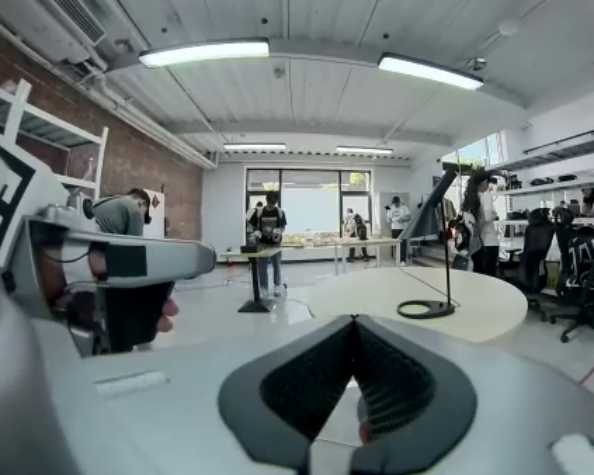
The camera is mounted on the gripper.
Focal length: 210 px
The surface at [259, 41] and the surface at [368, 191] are 134.1 inches apart.
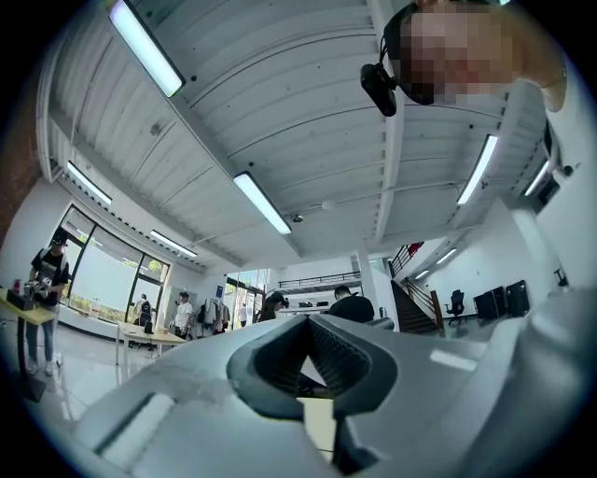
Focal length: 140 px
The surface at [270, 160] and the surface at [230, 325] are 167.3 inches apart.
